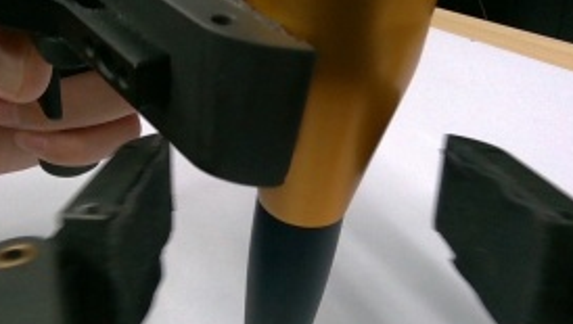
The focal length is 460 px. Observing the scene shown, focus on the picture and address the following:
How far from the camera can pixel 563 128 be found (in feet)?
1.052

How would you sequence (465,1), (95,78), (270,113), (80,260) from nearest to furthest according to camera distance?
(270,113) < (80,260) < (95,78) < (465,1)

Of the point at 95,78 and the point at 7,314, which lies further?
the point at 95,78

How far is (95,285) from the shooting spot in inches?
3.18

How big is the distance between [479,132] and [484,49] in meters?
0.143

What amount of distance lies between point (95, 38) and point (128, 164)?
46mm

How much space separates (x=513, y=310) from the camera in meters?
0.090

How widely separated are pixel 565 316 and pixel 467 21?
513 millimetres

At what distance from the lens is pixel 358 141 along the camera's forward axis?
5.5cm

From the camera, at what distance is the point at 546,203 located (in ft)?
0.272

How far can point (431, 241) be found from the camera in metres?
0.253

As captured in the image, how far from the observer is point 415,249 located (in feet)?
0.820

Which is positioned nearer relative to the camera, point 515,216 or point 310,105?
point 310,105

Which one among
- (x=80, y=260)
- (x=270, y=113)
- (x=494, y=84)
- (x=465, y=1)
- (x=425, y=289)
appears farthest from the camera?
(x=465, y=1)

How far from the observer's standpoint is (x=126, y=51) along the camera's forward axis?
50mm

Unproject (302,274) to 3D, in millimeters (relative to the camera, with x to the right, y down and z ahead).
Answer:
(2, 17, 72)

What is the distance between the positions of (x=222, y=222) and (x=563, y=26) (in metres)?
1.277

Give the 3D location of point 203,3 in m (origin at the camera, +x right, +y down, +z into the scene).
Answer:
(-0.009, -0.017, 0.046)

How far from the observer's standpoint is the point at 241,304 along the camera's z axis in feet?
0.761

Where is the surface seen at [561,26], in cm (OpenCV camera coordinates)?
(72.8, -36.2, 121.9)

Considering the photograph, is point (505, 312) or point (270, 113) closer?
point (270, 113)
